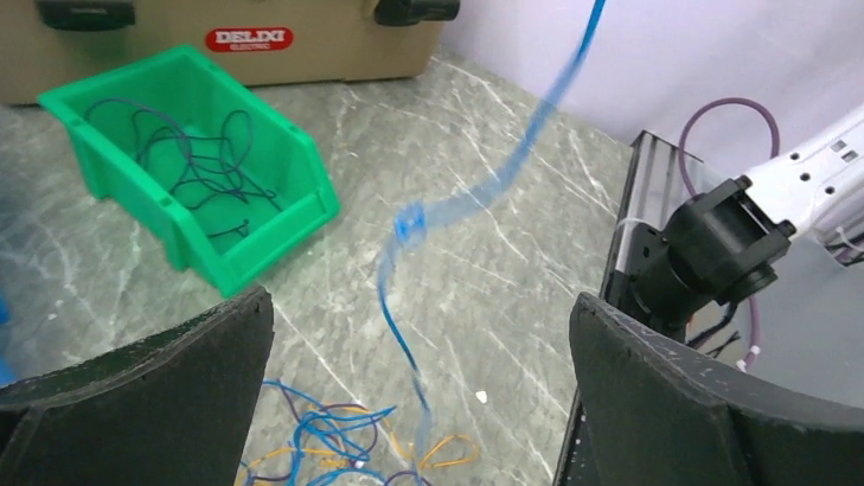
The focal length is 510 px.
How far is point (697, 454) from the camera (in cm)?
7.5
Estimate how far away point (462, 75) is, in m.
0.655
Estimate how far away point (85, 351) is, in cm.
33.2
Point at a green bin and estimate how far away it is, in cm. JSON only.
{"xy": [211, 168], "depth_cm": 44.3}
